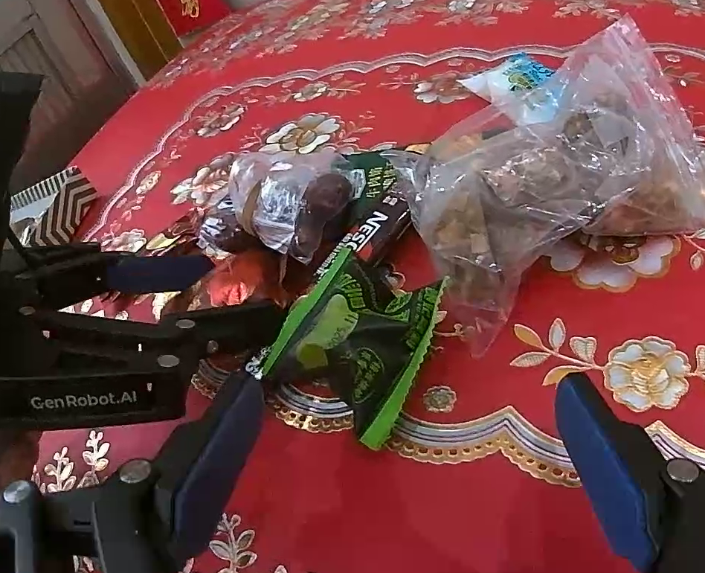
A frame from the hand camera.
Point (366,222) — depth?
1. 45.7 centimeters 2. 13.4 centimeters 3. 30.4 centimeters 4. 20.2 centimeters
4
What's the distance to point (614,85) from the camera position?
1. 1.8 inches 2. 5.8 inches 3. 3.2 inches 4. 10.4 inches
2
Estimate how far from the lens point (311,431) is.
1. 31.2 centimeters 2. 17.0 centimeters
2
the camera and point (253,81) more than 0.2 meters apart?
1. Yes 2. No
1
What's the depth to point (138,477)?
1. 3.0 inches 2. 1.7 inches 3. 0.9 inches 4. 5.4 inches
1
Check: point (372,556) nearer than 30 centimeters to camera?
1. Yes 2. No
1
